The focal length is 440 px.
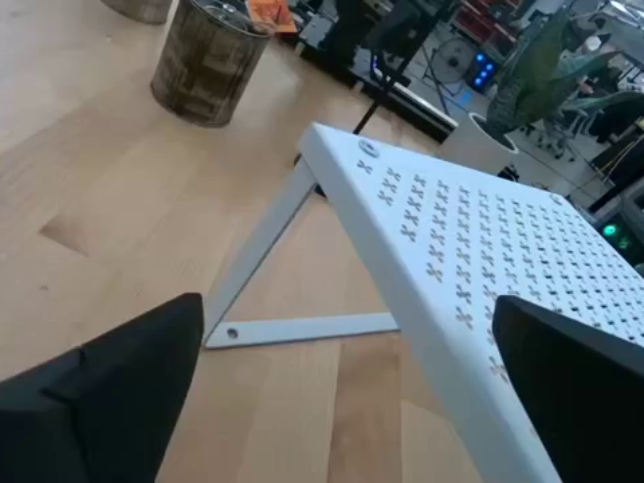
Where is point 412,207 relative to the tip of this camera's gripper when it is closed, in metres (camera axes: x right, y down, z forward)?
(0.024, -0.030, 0.048)

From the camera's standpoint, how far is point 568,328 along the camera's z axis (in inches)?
3.37

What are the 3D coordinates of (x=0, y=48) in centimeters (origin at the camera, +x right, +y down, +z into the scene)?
(-23.5, -14.1, 31.0)

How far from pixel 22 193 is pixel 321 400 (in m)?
0.206

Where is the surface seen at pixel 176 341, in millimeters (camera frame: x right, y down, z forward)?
(-30, 20, 88)

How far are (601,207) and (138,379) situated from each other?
4665mm

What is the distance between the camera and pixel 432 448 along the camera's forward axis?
273mm

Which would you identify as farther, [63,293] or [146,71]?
[146,71]

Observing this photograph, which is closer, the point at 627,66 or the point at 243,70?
the point at 243,70

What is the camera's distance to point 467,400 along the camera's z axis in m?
0.107

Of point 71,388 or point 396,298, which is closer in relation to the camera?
point 71,388

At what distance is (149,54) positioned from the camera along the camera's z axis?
418mm

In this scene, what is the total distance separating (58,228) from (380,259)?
7.63 inches

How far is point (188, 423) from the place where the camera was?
204 millimetres

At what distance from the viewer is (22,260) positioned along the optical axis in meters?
0.213

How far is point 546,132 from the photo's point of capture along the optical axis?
4834 millimetres

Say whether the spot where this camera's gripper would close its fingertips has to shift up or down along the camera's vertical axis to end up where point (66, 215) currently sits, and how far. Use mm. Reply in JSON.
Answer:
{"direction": "up", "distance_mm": 33}

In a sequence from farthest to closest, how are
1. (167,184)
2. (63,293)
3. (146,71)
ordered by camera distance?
(146,71) > (167,184) > (63,293)

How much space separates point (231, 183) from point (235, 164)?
0.090ft

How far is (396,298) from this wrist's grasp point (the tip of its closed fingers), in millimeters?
21

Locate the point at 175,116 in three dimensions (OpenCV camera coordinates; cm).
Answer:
(-12.6, -10.8, 37.0)

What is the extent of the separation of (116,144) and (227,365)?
18.2 centimetres

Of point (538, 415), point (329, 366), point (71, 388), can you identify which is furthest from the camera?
point (329, 366)

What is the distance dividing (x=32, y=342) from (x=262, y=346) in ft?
0.381

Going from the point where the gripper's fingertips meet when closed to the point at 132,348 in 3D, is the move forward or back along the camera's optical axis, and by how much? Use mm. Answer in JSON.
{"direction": "back", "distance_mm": 36}

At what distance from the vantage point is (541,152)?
15.651ft

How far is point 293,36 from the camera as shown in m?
0.660
